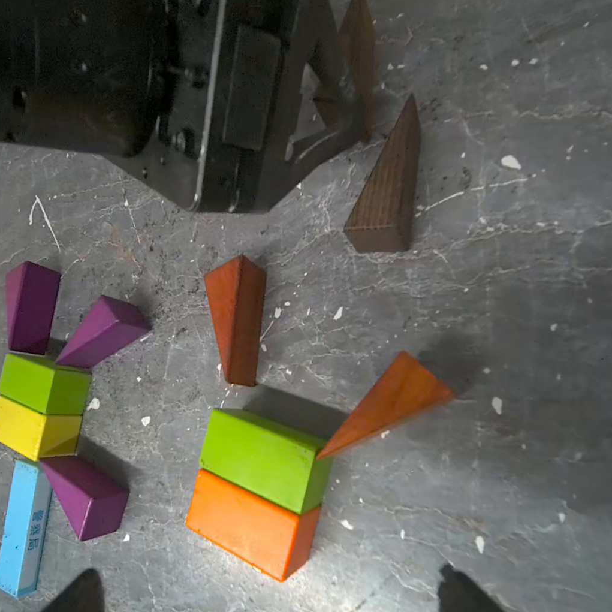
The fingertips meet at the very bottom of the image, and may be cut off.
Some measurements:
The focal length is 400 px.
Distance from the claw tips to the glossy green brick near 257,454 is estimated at 10.2 cm.
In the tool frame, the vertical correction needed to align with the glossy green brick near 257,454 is 3.9 cm down.
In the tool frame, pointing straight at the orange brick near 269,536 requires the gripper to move down.
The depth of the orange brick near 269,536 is 18.8 cm.
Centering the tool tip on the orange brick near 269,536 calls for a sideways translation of 0.5 cm to the left.
